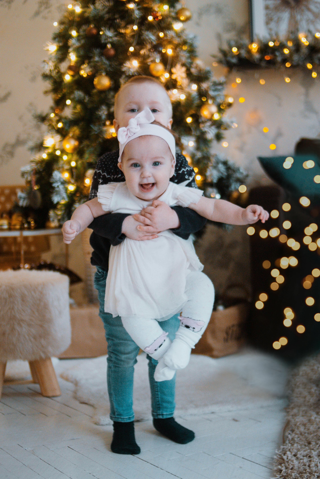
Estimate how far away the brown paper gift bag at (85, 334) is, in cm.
342.5
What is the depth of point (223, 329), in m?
3.417
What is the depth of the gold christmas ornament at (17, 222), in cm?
363.1
